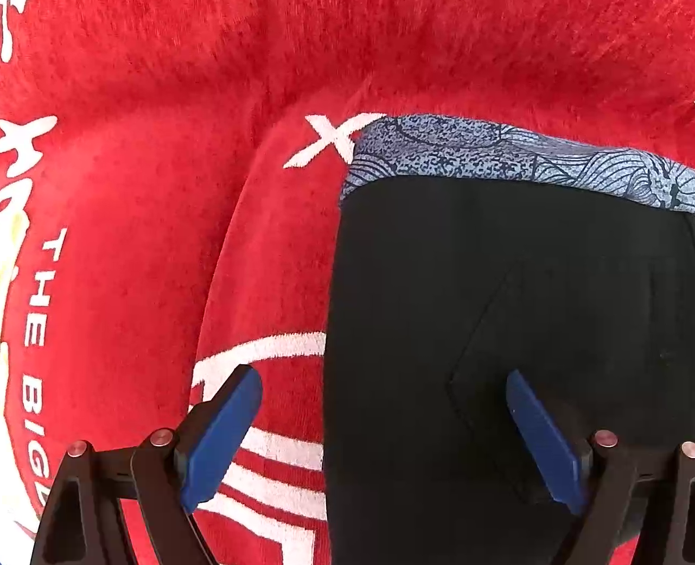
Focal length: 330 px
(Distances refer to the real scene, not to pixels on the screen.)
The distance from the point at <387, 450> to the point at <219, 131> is 10.0 in.
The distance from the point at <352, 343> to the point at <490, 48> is 8.2 in.
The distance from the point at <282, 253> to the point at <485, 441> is 6.1 in.
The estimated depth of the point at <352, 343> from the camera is 4.6 in.
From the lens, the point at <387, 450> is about 3.9 in away.
